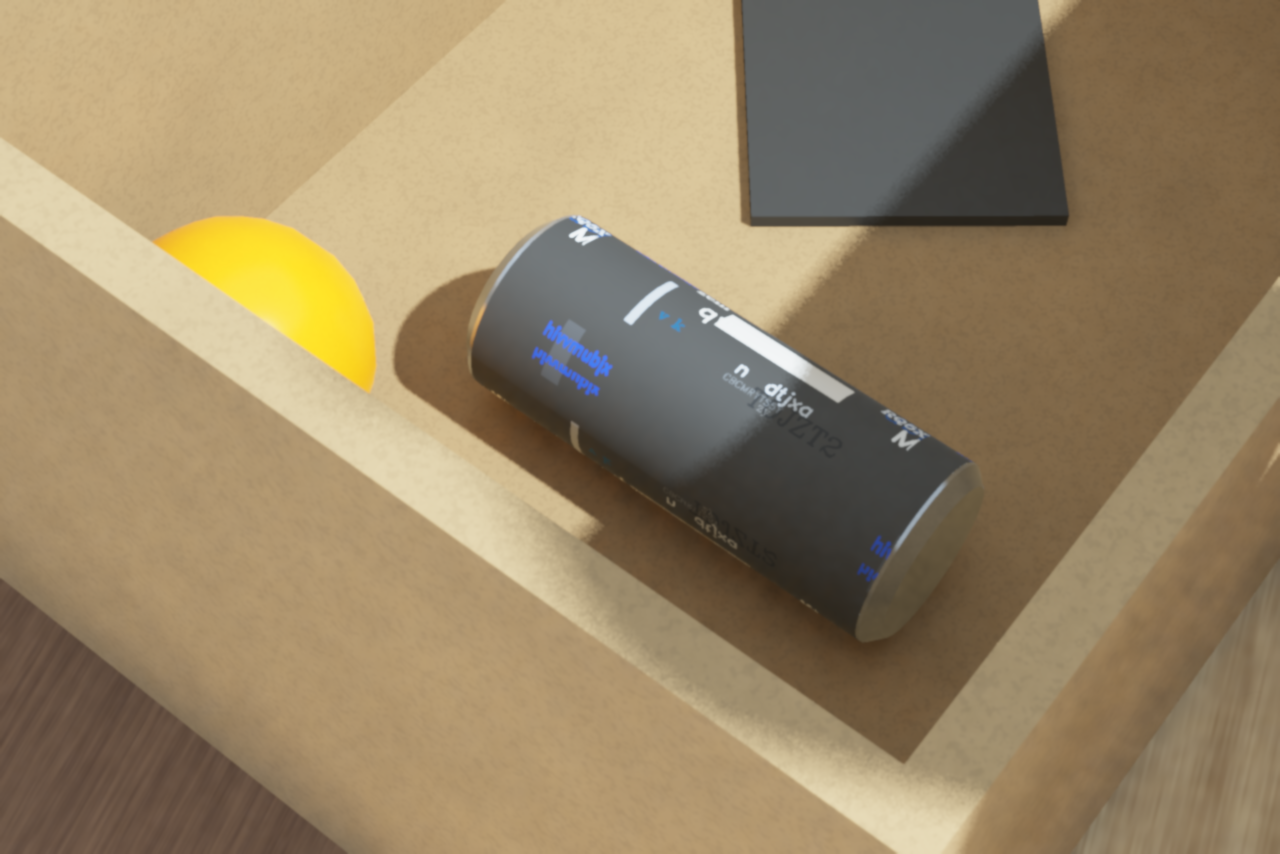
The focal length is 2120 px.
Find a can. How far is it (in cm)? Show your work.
Position in the image: (724, 425)
Endpoints: (494, 270), (945, 570)
Apparent span = √((945 - 494)² + (570 - 270)²) = 542 px
Physical span ≈ 13.9 cm
Depth = focal length × physical span / apparent span = 2120 × 13.9 / 542 = 54.4 cm
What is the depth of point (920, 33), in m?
0.652
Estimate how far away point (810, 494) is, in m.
0.513
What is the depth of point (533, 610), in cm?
31.5
